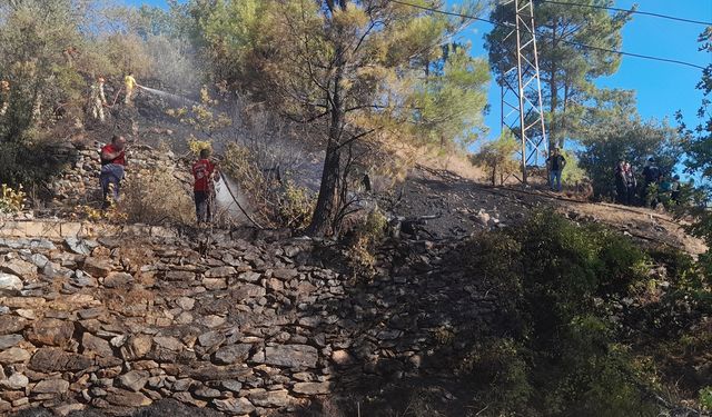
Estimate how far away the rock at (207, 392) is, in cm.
666.8
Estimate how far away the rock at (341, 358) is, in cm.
753.1
